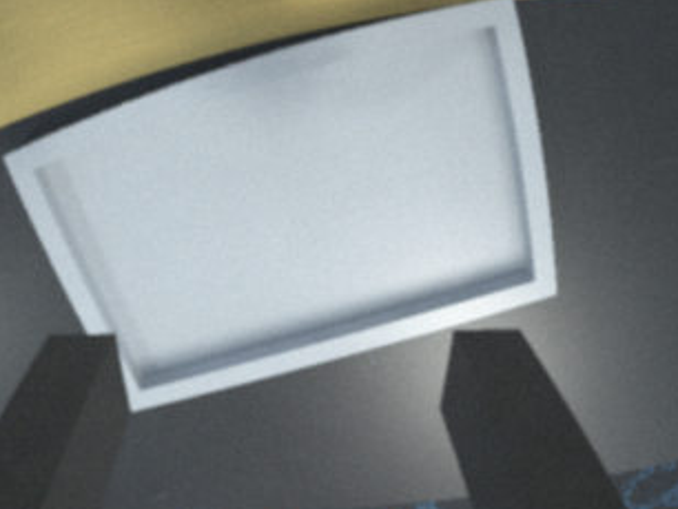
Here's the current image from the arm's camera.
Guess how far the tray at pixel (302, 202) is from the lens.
16.8 centimetres.
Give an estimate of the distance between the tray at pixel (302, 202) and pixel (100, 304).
7.2 centimetres.
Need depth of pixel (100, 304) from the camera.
16.9 centimetres.
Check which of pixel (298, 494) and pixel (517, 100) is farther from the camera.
Pixel (298, 494).
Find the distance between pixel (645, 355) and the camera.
21.2 centimetres.
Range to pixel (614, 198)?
18.3 centimetres.
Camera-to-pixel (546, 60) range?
16.3 centimetres.
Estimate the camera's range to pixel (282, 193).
16.6 centimetres.
